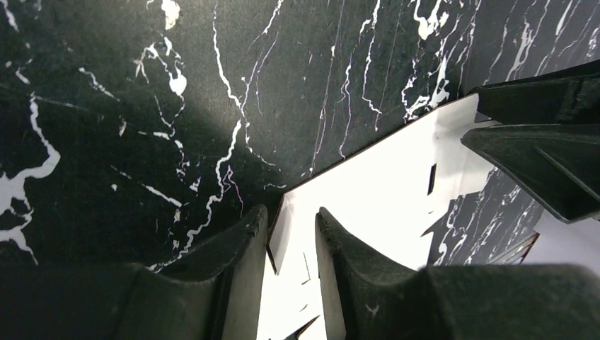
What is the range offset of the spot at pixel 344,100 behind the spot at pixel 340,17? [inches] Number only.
0.9
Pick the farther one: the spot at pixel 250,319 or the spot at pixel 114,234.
spot at pixel 114,234
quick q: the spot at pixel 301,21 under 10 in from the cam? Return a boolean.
true
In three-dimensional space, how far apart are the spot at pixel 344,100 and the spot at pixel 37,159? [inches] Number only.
4.9
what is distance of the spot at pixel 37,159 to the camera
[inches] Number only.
3.6
